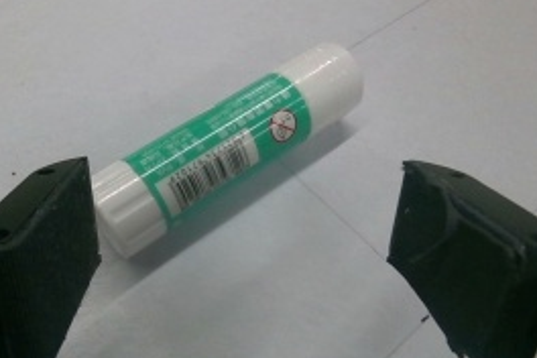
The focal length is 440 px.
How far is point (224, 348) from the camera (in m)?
0.125
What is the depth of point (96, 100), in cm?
16.8
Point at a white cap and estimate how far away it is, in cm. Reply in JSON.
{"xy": [324, 74], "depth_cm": 14.2}
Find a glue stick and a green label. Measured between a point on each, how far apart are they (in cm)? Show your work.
Glue stick: at (157, 184), depth: about 12.1 cm
Green label: at (239, 135), depth: about 12.9 cm
Offset in the image plane: about 2.7 cm
Depth offset = 12.9 - 12.1 = 0.8 cm
Straight-line distance = sqrt(offset in the image plane^2 + depth offset^2) = sqrt(2.7^2 + 0.8^2) = 2.8 cm
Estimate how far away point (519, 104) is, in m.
0.168
